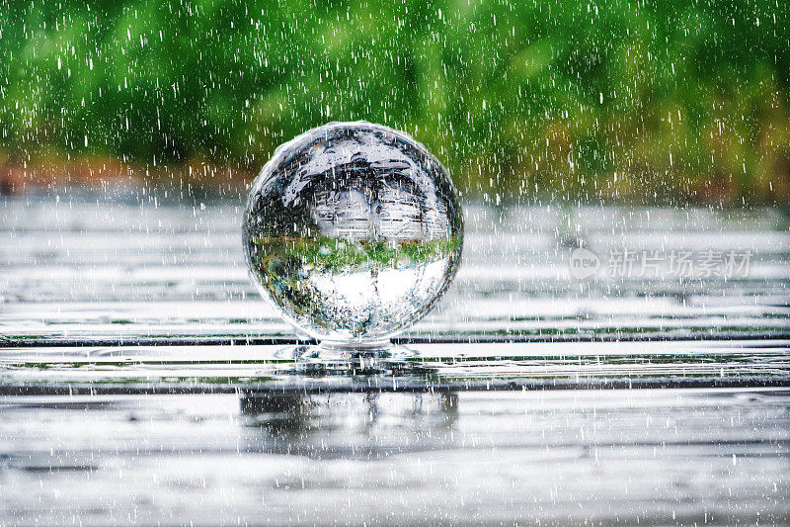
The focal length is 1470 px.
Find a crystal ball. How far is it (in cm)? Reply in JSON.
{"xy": [354, 232], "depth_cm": 52.8}
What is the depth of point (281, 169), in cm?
53.5
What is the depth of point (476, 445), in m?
0.46
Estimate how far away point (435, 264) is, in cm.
53.3
